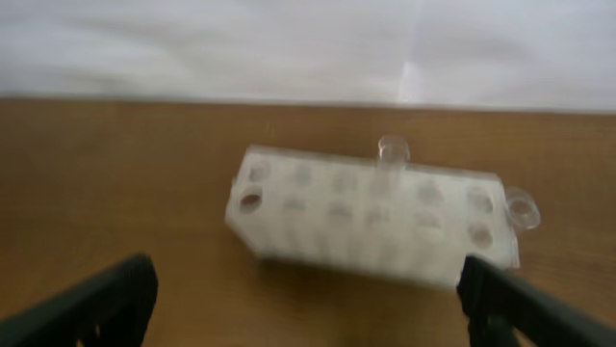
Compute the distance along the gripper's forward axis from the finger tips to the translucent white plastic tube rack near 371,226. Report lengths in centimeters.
8.8 cm.
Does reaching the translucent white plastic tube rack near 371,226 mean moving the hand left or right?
Right.
